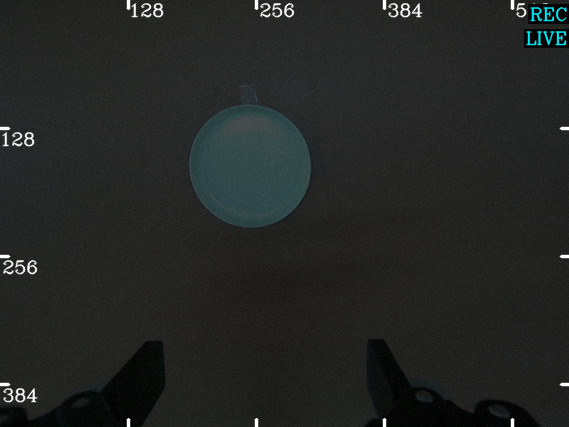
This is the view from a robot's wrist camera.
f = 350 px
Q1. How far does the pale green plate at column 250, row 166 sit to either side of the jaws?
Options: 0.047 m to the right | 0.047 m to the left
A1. 0.047 m to the left

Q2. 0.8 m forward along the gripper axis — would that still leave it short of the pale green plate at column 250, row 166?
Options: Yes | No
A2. No

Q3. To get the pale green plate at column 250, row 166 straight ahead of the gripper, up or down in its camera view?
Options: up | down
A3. up

